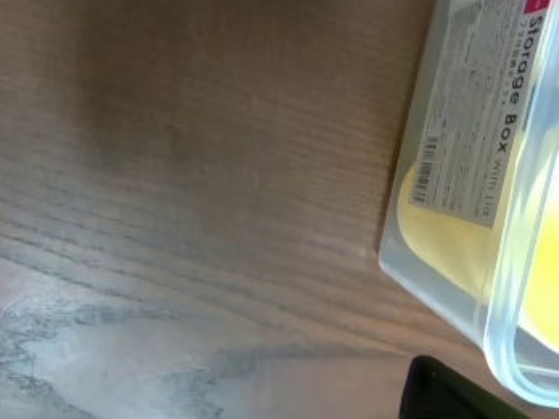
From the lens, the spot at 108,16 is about twenty-one centimetres away.
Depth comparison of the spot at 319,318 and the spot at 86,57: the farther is the spot at 319,318.
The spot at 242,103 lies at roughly twenty-three centimetres from the camera.
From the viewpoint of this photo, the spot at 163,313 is twenty-three centimetres away.
